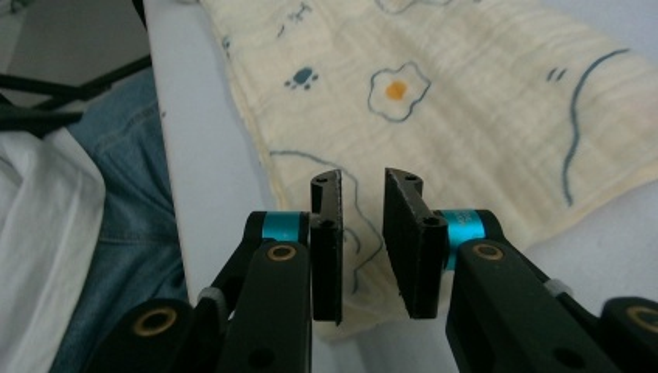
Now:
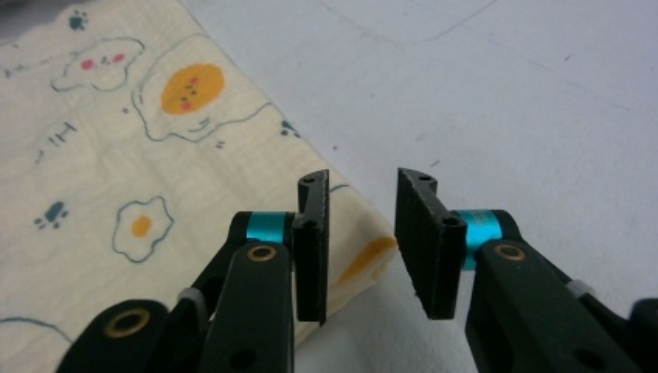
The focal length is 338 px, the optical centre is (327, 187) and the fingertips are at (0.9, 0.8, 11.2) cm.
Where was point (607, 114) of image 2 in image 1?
out of view
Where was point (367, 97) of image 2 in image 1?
out of view
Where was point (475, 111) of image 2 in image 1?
out of view
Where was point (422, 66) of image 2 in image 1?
out of view
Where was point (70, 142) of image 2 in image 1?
[307, 19]
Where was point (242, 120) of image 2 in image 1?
out of view
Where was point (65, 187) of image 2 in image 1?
[308, 57]
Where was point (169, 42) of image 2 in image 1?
out of view
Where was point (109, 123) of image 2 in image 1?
[344, 2]
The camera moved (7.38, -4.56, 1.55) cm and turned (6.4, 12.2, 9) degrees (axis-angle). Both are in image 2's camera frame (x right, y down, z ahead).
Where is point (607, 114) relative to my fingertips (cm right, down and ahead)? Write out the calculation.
Same point in image 1: out of view, so can't triangulate
Depth ≈ 14.1 cm
Right of the camera = (x - centre x) × depth / focal length = (607 - 327) × 14.1 / 338 = 11.7 cm
Down from the camera = (y - centre y) × depth / focal length = (114 - 187) × 14.1 / 338 = -3.0 cm
From the fingertips = (right, down, depth) - fingertips = (11.7, -3.0, 14.1) - (0.9, 0.8, 11.2) = (10.8, -3.8, 2.9) cm
Between the fingers? no
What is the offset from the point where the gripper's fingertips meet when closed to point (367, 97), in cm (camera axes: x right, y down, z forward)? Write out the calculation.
Same point in image 1: out of view, so can't triangulate
Depth ≈ 16.7 cm
Right of the camera = (x - centre x) × depth / focal length = (367 - 327) × 16.7 / 338 = 2.0 cm
Down from the camera = (y - centre y) × depth / focal length = (97 - 187) × 16.7 / 338 = -4.4 cm
From the fingertips = (right, down, depth) - fingertips = (2.0, -4.4, 16.7) - (0.9, 0.8, 11.2) = (1.1, -5.2, 5.5) cm
Between the fingers? no
